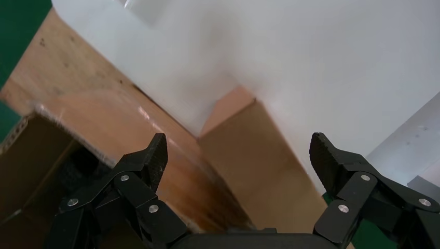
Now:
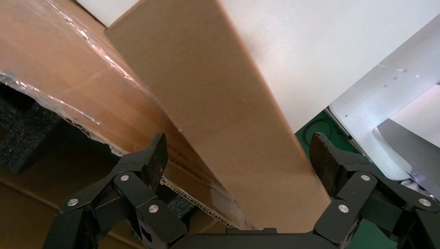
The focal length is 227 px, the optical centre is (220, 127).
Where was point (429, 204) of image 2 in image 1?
on the gripper
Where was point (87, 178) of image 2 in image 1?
[125, 237]
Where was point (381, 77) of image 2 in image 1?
[402, 135]
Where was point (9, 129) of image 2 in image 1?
[72, 191]
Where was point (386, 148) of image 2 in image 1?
hidden
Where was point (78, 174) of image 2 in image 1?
[117, 233]
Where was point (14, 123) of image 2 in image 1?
[78, 186]
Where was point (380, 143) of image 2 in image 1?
hidden
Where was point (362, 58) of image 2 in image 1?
[379, 125]
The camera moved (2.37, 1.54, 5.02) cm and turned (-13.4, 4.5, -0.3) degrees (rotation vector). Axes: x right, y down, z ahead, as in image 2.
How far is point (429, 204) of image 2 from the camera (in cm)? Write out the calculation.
Match in image 1: it moves with the camera, so can't triangulate
Depth ~ 9.0 cm
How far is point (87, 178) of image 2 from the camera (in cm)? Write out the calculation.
Match in image 1: (125, 237)
Lens distortion: small
Corrected for the turn = (125, 237) rotated by (13.4, -4.5, 0.3) degrees = (112, 179)
Parallax in x = 112 - 87 = 25 px
Pixels from centre = 112 - 220 = -108 px
Depth = (focal length * move right - pixels from centre * move ahead) / parallax = (227 * 2.37 - (-108) * 5.02) / 25 = (537.99 - (-542.16)) / 25 = 1080.15 / 25 = 43.2 cm
